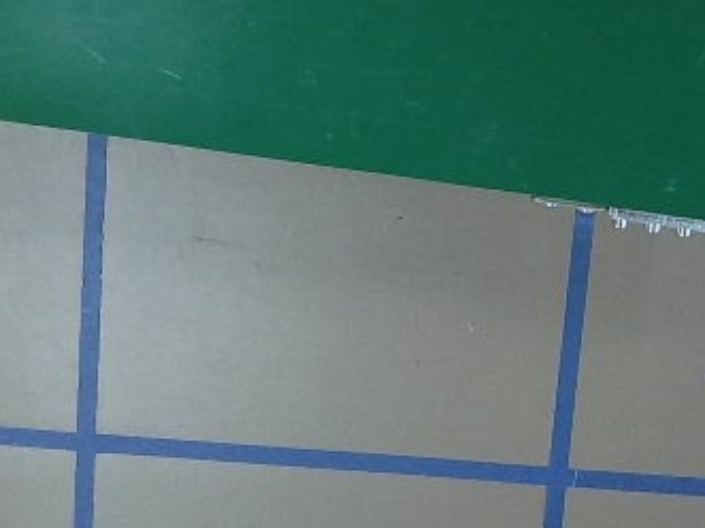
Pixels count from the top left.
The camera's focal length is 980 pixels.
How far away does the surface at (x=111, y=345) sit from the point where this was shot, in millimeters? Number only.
525

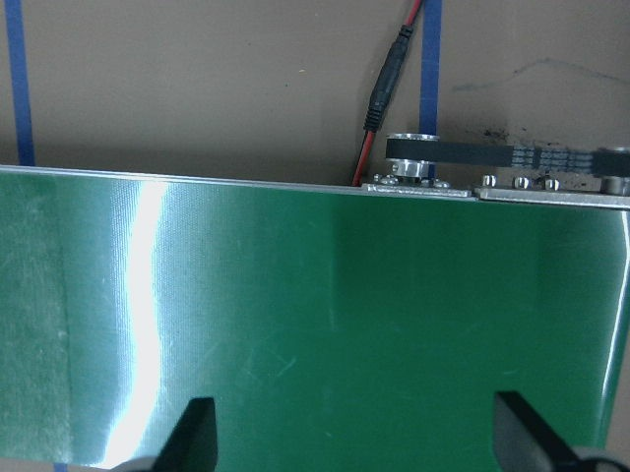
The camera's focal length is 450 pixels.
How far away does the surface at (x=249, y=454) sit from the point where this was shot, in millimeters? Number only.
230

